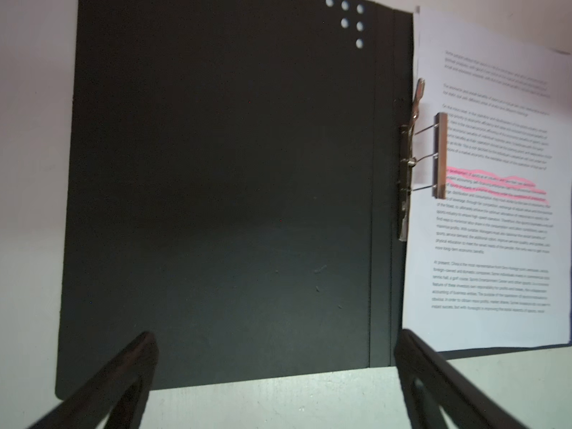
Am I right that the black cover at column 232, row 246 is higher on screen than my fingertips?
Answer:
yes
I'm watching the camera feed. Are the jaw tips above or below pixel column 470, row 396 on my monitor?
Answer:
above
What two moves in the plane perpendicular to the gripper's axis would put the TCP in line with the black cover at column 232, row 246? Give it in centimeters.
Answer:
left: 2.8 centimetres, down: 2.0 centimetres
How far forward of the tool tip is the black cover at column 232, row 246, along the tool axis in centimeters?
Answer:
about 9.6 centimetres
